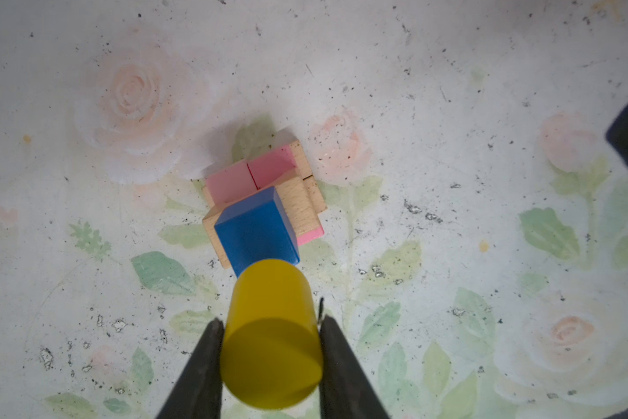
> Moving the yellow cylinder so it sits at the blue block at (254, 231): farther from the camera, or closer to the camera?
farther
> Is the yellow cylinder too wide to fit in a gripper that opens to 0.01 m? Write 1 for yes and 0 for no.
1
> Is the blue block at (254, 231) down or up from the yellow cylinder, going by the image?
up
